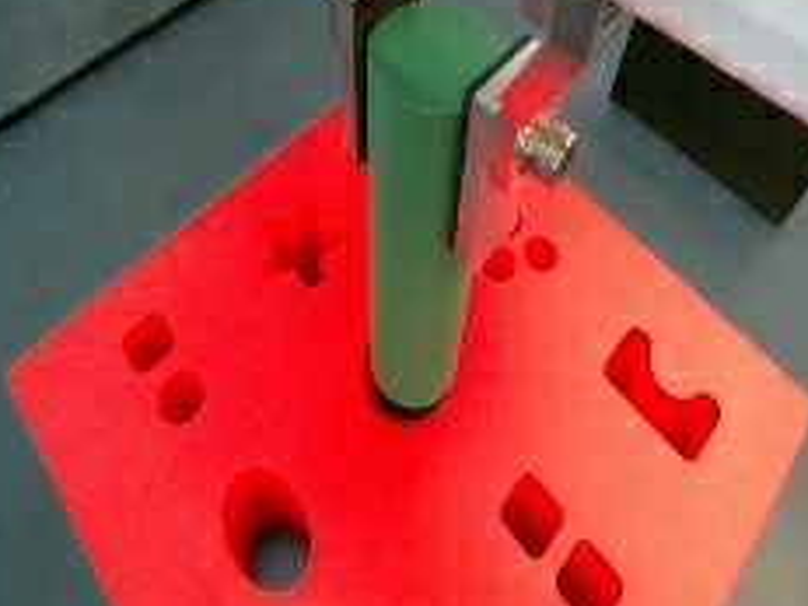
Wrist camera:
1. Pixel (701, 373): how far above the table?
Around 49 mm
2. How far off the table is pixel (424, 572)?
Around 49 mm
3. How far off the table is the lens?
Around 240 mm
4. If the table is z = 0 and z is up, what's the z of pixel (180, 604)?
Around 49 mm
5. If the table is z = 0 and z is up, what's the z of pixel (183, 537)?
Around 49 mm
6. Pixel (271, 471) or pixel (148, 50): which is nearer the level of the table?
Pixel (148, 50)
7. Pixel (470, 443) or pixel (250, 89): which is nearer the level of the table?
Pixel (250, 89)
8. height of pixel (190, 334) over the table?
Around 49 mm
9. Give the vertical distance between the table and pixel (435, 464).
Around 49 mm
